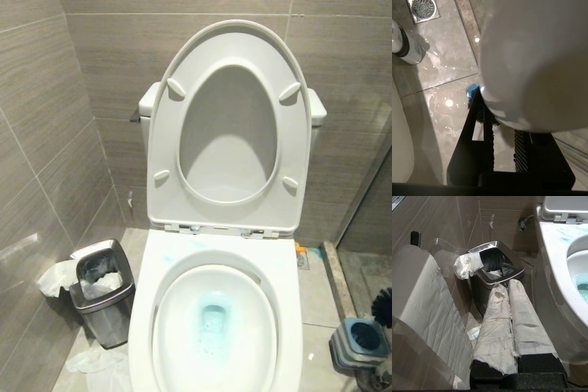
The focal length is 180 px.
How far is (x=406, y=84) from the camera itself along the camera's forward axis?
62.4 centimetres

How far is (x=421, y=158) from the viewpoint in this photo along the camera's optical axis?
63.5 centimetres

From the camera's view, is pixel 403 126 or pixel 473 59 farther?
pixel 473 59

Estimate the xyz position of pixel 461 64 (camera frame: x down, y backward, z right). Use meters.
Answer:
(-0.123, -0.654, -0.107)

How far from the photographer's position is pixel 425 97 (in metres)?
0.63

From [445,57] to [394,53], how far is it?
203 mm

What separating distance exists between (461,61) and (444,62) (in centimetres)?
6.2

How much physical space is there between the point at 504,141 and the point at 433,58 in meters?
0.41

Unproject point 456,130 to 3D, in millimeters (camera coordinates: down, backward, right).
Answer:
(122, -652, -127)

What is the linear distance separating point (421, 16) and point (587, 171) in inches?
33.86

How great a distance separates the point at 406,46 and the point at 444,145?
0.36m

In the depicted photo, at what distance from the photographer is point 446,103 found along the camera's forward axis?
2.118ft

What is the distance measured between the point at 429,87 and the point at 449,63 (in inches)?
4.52

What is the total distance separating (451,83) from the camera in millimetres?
648

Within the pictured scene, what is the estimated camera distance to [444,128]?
645 millimetres

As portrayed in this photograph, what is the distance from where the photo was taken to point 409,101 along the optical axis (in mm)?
626

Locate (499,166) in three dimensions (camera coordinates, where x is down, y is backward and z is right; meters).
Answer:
(0.255, -0.658, 0.032)

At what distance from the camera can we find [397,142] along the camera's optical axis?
20.62 inches

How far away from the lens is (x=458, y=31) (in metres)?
0.65
